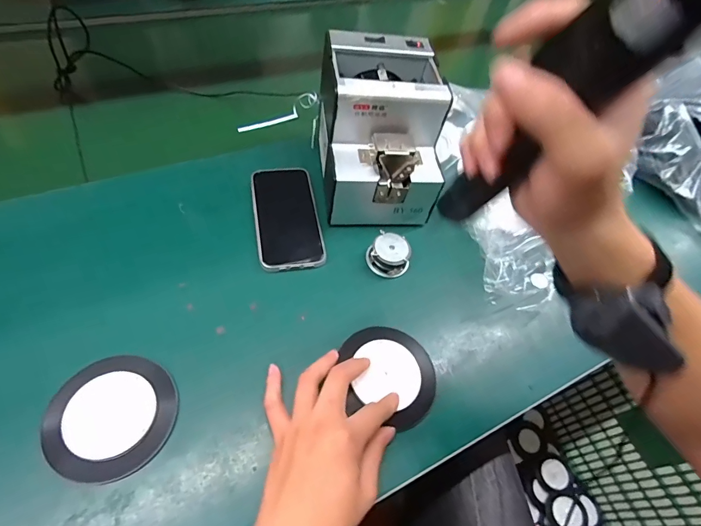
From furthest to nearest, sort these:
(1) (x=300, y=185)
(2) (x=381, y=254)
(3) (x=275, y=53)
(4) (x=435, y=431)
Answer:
1. (3) (x=275, y=53)
2. (1) (x=300, y=185)
3. (2) (x=381, y=254)
4. (4) (x=435, y=431)

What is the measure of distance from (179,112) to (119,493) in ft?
1.864

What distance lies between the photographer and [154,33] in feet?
2.597

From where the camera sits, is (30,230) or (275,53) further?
(275,53)

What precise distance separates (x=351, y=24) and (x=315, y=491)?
0.977 m

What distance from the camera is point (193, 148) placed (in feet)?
2.268

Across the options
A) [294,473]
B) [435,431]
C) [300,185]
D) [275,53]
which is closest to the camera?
[294,473]

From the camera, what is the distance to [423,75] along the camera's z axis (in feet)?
1.540

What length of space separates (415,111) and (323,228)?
0.583ft

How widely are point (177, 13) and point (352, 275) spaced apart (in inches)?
28.16

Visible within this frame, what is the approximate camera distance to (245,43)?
2.918 ft

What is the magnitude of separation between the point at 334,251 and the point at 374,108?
6.37 inches

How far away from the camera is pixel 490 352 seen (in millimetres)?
411

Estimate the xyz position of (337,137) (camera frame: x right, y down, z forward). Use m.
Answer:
(-0.015, -0.139, 0.429)

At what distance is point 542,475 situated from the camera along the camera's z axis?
1.017 m

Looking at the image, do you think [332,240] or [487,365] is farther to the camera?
[332,240]

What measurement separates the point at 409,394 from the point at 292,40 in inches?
34.43

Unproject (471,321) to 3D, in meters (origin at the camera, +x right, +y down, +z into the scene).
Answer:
(0.135, 0.065, 0.434)

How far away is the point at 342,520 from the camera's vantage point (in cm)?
26.9

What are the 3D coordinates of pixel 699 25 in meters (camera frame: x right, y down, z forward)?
(0.130, -0.088, 0.145)

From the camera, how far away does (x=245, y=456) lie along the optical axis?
0.331m

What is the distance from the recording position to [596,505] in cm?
98.9

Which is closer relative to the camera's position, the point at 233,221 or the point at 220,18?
the point at 233,221
